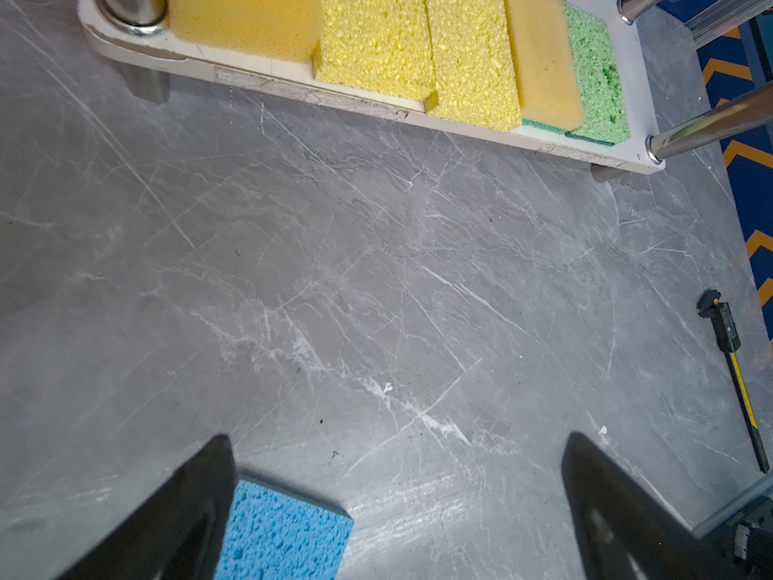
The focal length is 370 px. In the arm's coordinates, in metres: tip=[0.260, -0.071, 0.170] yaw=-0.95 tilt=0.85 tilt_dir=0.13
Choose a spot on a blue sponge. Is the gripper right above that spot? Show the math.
Blue sponge: at (287, 535)
Where the gripper would land: (274, 395)
Gap right in the image ≈ 0.011 m
Gap up in the image ≈ -0.069 m
Image right, in the arm's axes = (cos(yaw), sin(yaw)) = (cos(-0.95), sin(-0.95)) = (0.582, -0.813)
Image up, in the arm's axes = (-sin(yaw), cos(yaw)) = (0.813, 0.582)
Move = gap right * image right + gap up * image up = 0.011 * (0.582, -0.813) + (-0.069) * (0.813, 0.582) = (-0.050, -0.049) m
Target = tip + move = (0.260, -0.071) + (-0.050, -0.049) = (0.210, -0.120) m
Length of the move = sqrt((-0.050)^2 + (-0.049)^2) = 0.070 m
Lined up (within 0.02 m)? 0.070 >= 0.02, so no
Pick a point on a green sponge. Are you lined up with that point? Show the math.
Green sponge: at (605, 126)
Where the gripper would land: (274, 395)
Gap right in the image ≈ 0.246 m
Gap up in the image ≈ 0.200 m
Image right, in the arm's axes = (cos(yaw), sin(yaw)) = (cos(-0.95), sin(-0.95)) = (0.582, -0.813)
Image up, in the arm's axes = (-sin(yaw), cos(yaw)) = (0.813, 0.582)
Move = gap right * image right + gap up * image up = 0.246 * (0.582, -0.813) + 0.200 * (0.813, 0.582) = (0.306, -0.084) m
Target = tip + move = (0.260, -0.071) + (0.306, -0.084) = (0.566, -0.155) m
Length of the move = sqrt(0.306^2 + (-0.084)^2) = 0.317 m
Lined up (within 0.02 m)? 0.317 >= 0.02, so no
